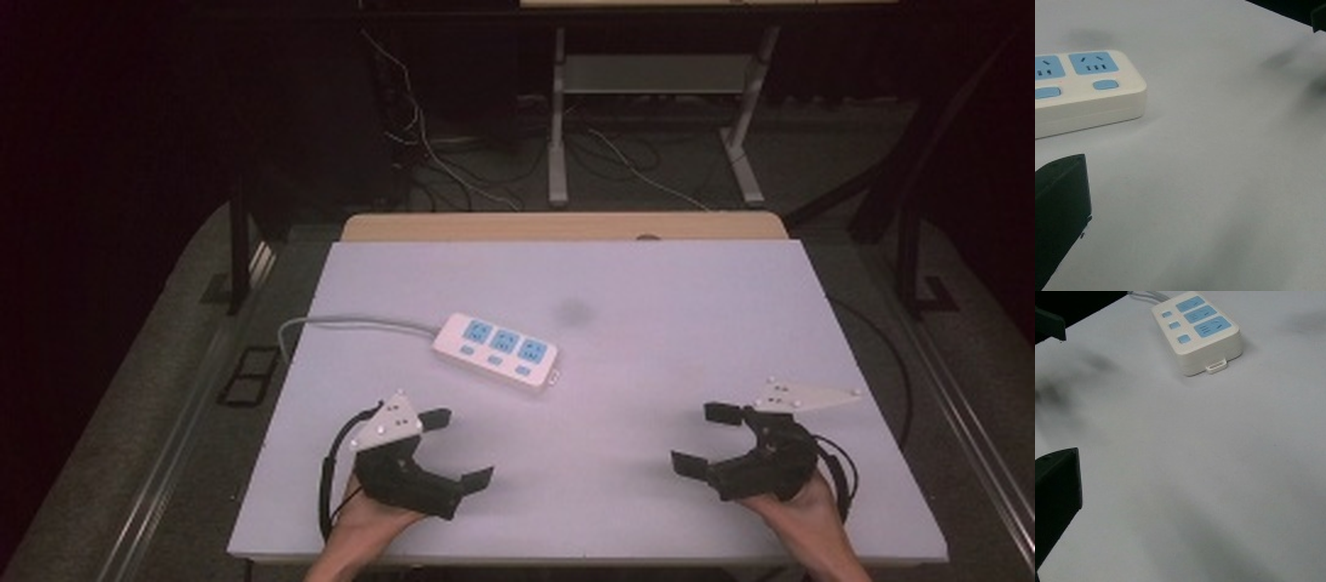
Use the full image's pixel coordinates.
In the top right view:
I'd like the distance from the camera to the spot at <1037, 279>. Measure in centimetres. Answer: It's 6.5 centimetres away.
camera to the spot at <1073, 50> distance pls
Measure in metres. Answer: About 0.296 metres from the camera.
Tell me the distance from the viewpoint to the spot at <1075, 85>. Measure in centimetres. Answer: 20.2 centimetres from the camera.
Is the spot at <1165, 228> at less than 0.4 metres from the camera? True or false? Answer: True.
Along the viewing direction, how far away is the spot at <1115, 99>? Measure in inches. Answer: Roughly 8.1 inches from the viewpoint.
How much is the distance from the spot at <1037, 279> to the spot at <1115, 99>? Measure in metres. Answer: It comes to 0.157 metres.
